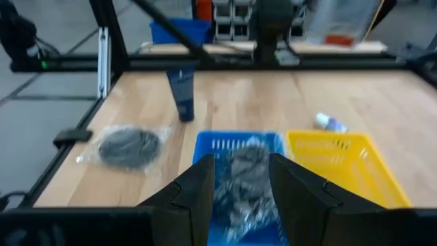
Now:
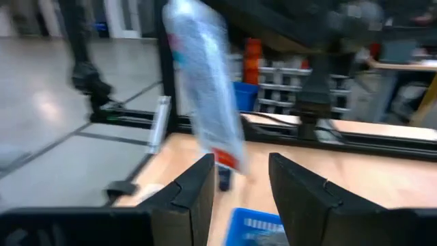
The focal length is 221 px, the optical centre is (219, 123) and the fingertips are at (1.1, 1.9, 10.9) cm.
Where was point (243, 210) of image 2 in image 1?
[209, 132]
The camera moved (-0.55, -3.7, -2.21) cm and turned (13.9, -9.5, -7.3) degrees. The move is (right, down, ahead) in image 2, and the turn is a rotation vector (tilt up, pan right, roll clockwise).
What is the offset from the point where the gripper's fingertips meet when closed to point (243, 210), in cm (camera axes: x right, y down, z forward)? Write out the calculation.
Same point in image 1: (209, 132)
Lens distortion: small
With the camera's turn undone = (209, 132) rotated by (-13.9, 9.5, 7.3) degrees = (242, 189)
Shift in y = 189 − 210 = -21 px
Pixels from centre = 189 − 123 = 66 px
Depth = (focal length × move down − pixels from centre × move ahead) ÷ shift = (221 × (-3.7) − 66 × (-2.21)) ÷ (-21) = (-817.7 − (-145.86)) ÷ (-21) = -671.84 ÷ (-21) = 32.0 cm
Right of the camera = (x − centre x) × depth ÷ focal length = (243 − 219) × 32.0 ÷ 221 = 3.5 cm
Down from the camera = (y − centre y) × depth ÷ focal length = (210 − 123) × 32.0 ÷ 221 = 12.6 cm
Offset = (right, down, depth) − fingertips = (3.5, 12.6, 32.0) − (1.1, 1.9, 10.9) = (2.4, 10.7, 21.1) cm
Would the fingertips close on that exact spot? no
